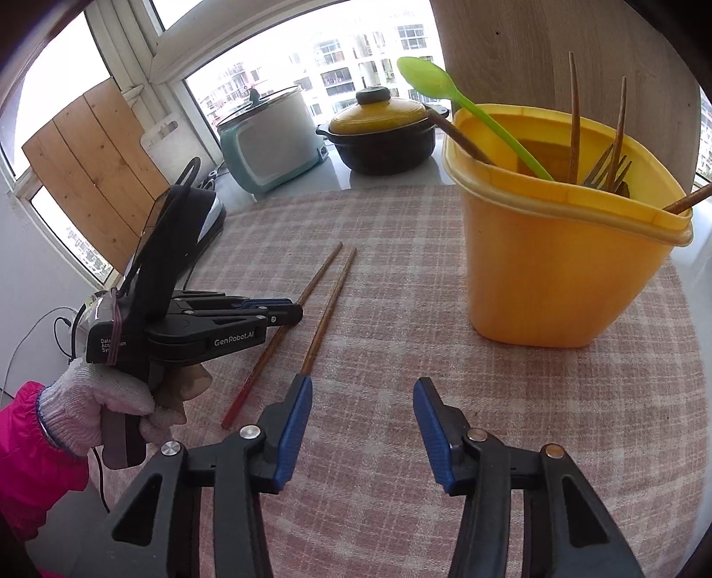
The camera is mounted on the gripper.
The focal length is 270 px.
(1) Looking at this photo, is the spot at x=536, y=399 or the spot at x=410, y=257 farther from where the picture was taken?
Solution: the spot at x=410, y=257
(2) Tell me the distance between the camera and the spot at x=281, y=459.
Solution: 7.0 centimetres
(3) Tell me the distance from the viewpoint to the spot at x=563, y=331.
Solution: 14.6 centimetres
